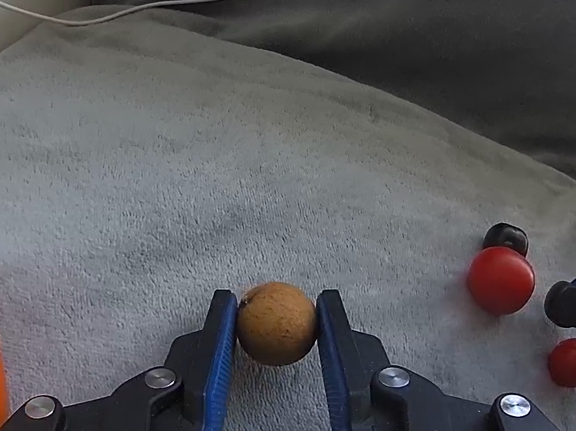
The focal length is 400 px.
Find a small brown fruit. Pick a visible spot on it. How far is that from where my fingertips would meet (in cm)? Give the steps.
Where the fingertips would meet: pixel (276, 303), depth ≈ 13.1 cm
Small brown fruit: pixel (275, 313), depth ≈ 11.0 cm
Forward = object depth - fingertip depth = 11.0 - 13.1 = -2.1 cm
Right of the fingertips ≈ 0.0 cm
Down from the fingertips ≈ -0.3 cm
Distance = √(forward² + right² + down²) = √((-2.1)² + 0.0² + (-0.3)²) = 2.1 cm
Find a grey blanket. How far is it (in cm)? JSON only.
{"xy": [108, 175], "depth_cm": 15.7}
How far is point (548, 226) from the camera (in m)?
0.222
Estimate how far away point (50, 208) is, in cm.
13.9
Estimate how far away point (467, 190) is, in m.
0.219
